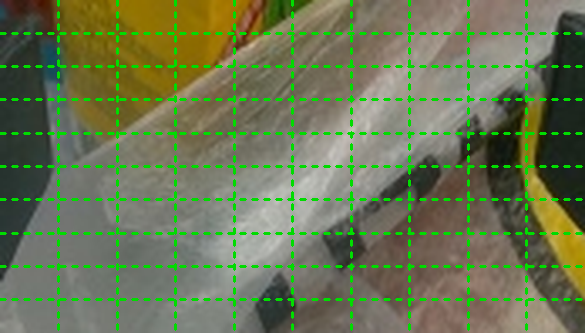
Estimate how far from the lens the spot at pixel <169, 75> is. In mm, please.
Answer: Roughly 136 mm from the viewpoint.
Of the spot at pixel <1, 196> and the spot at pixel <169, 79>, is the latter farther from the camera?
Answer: Yes.
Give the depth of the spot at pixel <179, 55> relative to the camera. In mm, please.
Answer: Roughly 131 mm.
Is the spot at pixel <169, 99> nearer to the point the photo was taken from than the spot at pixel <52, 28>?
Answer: Yes.
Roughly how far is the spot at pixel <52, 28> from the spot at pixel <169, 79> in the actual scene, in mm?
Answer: That's roughly 43 mm.
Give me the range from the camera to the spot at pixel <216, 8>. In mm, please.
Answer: Close to 122 mm.
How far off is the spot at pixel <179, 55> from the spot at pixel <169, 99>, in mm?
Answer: My estimate is 10 mm.
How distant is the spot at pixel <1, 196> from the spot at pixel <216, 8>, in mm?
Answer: It's about 50 mm.
